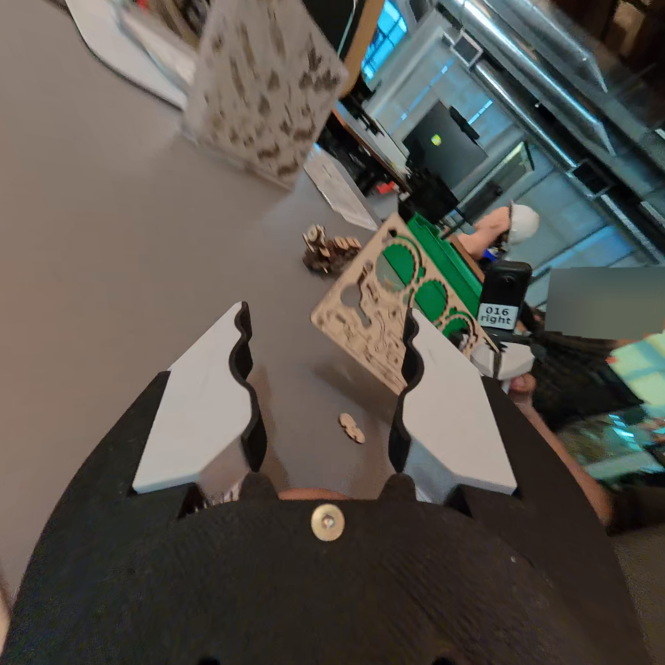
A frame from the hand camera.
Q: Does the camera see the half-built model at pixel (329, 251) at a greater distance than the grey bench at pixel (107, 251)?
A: Yes
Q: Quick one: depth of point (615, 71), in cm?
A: Approx. 321.7 centimeters
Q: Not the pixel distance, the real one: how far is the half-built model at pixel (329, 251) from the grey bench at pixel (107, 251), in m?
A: Approx. 0.219 meters
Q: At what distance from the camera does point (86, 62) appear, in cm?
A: Approx. 25.3 centimeters
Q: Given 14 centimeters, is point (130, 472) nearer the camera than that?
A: Yes
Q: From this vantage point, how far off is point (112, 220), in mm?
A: Approx. 183 millimeters
